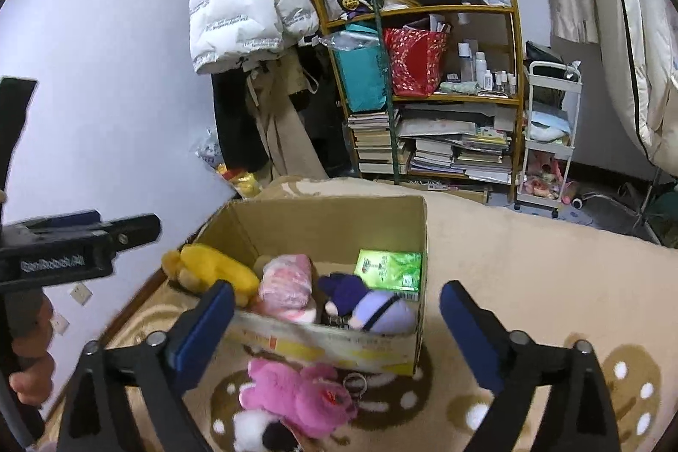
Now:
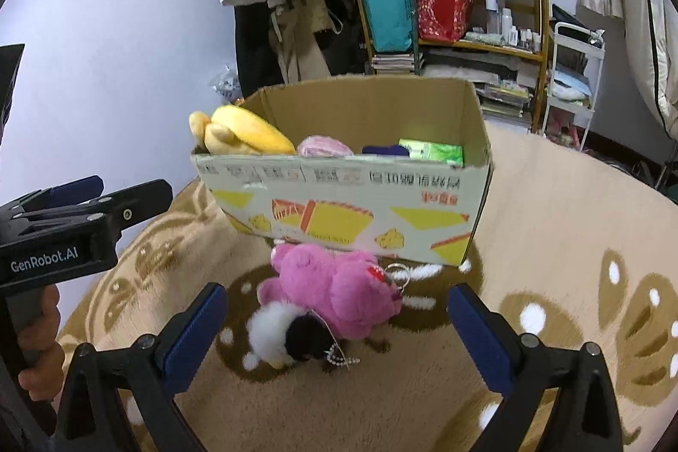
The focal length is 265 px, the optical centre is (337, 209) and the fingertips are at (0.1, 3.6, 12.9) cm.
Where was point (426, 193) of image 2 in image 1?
[364, 346]
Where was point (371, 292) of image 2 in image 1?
[326, 411]
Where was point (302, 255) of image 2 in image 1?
[271, 376]
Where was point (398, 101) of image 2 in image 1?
[357, 218]
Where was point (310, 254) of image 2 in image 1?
[277, 376]
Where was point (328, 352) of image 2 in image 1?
[296, 449]
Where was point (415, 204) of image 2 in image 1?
[359, 349]
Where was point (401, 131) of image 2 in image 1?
[362, 241]
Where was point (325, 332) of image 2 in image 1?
[292, 436]
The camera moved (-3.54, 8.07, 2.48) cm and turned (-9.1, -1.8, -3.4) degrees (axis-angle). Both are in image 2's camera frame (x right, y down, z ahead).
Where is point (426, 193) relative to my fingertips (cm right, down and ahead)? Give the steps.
Match in image 1: (364, 346)
Lens distortion: too large to triangulate
Estimated depth ≈ 15.9 cm
Right of the camera ≈ 5.5 cm
Down from the camera ≈ -1.0 cm
Offset = (right, down, depth) − fingertips = (5.5, -1.0, 15.9) − (0.1, 3.6, 12.9) = (5.4, -4.6, 3.0) cm
Between the fingers? no
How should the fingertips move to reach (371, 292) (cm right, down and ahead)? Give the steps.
Match in image 1: (326, 411)
Lens distortion: too large to triangulate
Estimated depth ≈ 17.3 cm
Right of the camera ≈ 2.3 cm
Down from the camera ≈ 5.7 cm
Offset = (right, down, depth) − fingertips = (2.3, 5.7, 17.3) − (0.1, 3.6, 12.9) = (2.2, 2.1, 4.4) cm
Between the fingers? no
